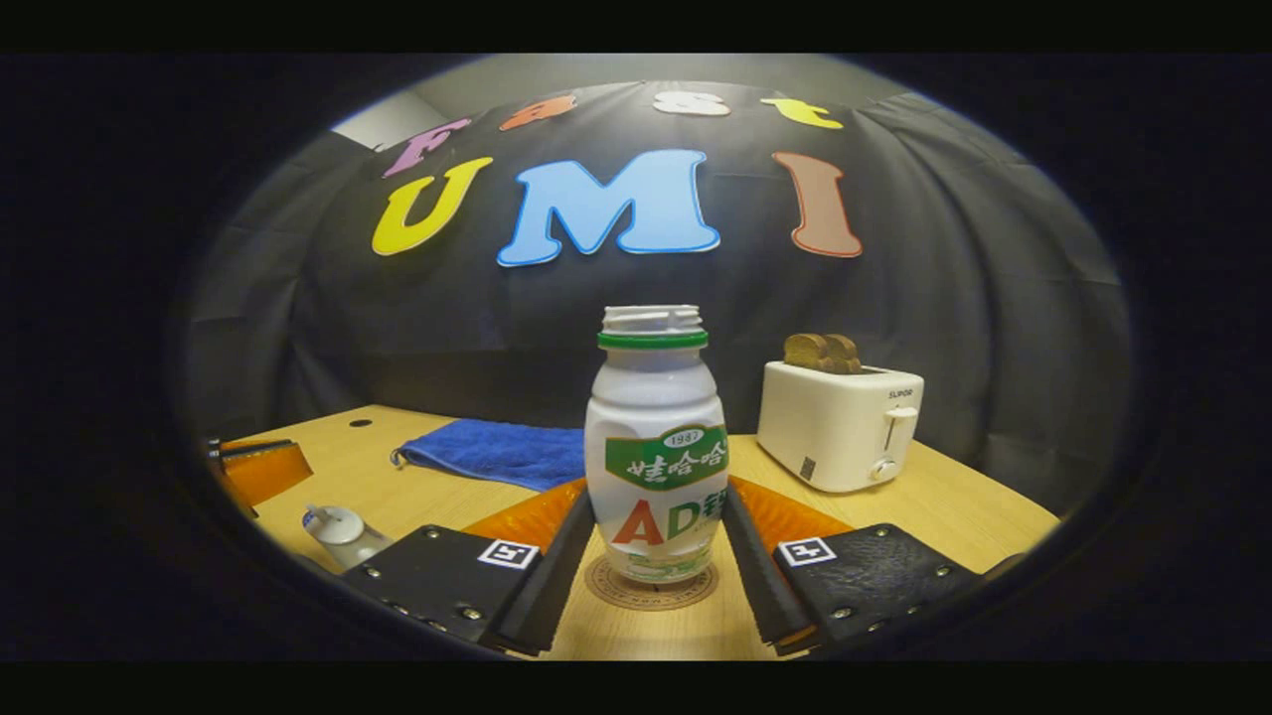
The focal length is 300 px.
If the only one of the white toaster seen at column 840, row 425 and the bottle seen at column 656, row 447 left unmoved is the one nearest the lens, is the bottle seen at column 656, row 447 left unmoved? Answer in JSON. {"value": "yes"}
If you kept only the pixel columns with index above width / 2, would the white toaster seen at column 840, row 425 still be visible? Answer in JSON. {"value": "yes"}
